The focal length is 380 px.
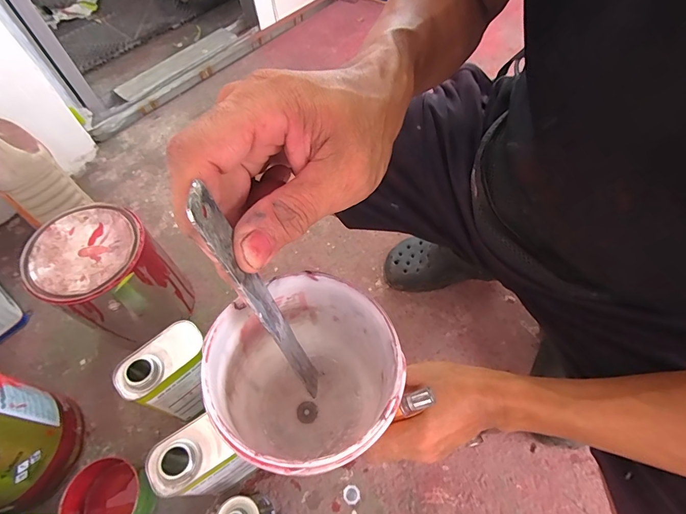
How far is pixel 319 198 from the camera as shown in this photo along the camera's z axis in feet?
0.583

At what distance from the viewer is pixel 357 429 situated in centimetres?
26.0

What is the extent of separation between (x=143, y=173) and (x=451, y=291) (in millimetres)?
742

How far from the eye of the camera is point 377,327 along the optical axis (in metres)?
0.215

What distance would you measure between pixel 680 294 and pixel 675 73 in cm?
18.2

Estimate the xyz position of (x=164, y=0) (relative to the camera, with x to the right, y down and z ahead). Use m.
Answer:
(-0.593, -0.852, 1.274)

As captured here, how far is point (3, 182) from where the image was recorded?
624 mm

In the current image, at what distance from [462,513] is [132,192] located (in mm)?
880

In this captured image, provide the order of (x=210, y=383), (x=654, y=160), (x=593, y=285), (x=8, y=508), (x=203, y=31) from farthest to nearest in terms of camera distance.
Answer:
(x=203, y=31) → (x=8, y=508) → (x=593, y=285) → (x=654, y=160) → (x=210, y=383)

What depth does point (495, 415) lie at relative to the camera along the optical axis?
0.336 metres

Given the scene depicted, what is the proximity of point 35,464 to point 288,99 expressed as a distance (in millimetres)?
624

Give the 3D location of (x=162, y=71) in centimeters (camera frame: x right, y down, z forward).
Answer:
(-48.4, -49.9, 102.9)

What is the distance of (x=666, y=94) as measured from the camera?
7.98 inches

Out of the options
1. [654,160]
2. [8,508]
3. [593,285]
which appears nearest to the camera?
[654,160]

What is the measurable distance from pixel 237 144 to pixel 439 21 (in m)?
0.220

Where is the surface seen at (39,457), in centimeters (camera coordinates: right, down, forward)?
(-40.6, 26.8, 51.3)

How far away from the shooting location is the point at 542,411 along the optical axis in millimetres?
317

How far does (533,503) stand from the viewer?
54.6 centimetres

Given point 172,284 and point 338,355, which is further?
point 172,284

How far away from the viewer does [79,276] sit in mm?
527

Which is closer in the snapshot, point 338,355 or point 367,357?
point 367,357

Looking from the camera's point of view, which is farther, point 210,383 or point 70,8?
point 70,8

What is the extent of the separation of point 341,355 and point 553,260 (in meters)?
0.242
